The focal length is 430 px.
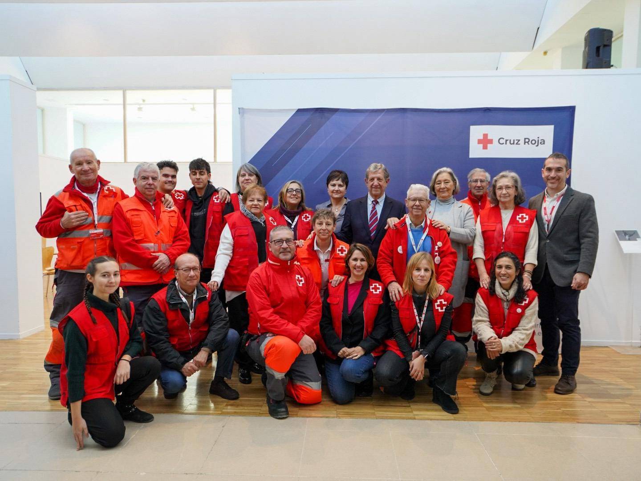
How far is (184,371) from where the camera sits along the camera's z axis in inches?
108

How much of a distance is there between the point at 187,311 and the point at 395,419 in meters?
1.48

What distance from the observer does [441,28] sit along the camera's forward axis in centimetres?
597

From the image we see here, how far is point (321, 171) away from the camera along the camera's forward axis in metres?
4.23

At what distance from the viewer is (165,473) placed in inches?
81.7

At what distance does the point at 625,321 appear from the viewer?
13.8 ft

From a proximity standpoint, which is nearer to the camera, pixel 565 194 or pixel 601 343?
pixel 565 194

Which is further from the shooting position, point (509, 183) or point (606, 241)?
point (606, 241)

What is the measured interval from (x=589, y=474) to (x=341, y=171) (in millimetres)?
2454

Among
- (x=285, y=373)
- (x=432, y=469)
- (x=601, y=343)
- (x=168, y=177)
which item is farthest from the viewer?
(x=601, y=343)

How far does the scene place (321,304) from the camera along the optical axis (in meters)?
3.00

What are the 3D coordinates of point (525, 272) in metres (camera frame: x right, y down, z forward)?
(1.48, 0.23, 3.14)

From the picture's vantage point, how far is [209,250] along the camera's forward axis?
11.6 ft

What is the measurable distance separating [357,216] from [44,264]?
509 centimetres

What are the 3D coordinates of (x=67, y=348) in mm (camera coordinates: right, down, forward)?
(-1337, 570, 2287)

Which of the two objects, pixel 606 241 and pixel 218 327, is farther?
pixel 606 241

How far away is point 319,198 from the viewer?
4281 millimetres

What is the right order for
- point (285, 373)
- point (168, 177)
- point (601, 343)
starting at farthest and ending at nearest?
point (601, 343) → point (168, 177) → point (285, 373)

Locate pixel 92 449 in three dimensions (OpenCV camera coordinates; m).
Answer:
(-1.20, 1.10, 2.29)

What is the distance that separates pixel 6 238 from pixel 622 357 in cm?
596

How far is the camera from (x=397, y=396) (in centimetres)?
302

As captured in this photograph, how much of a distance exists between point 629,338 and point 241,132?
4.27m

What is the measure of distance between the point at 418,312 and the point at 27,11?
7028 millimetres
